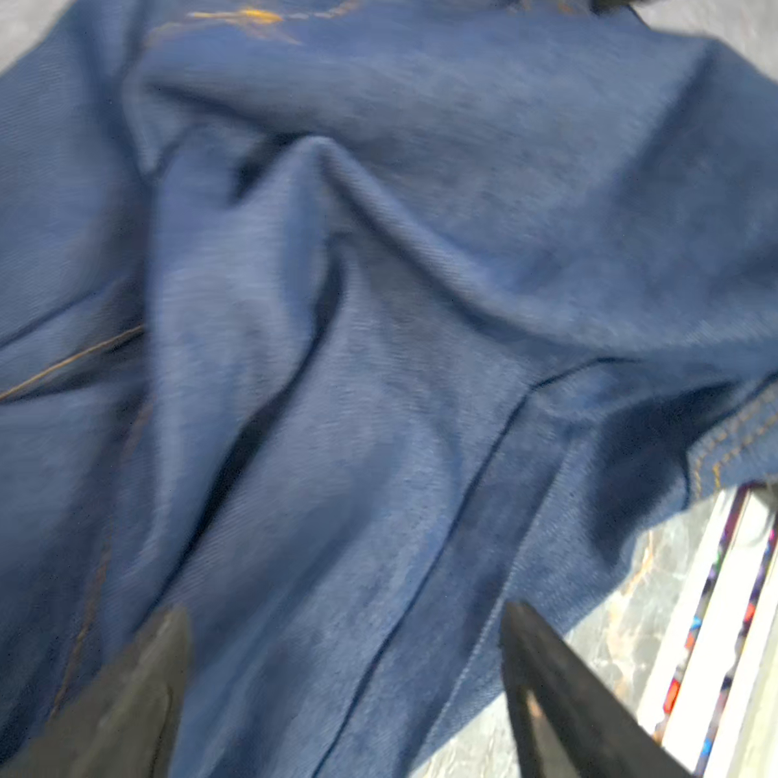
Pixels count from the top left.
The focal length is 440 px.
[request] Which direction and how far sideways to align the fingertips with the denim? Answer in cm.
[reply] 0.5 cm left.
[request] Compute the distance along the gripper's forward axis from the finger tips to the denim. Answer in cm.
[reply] 8.1 cm.
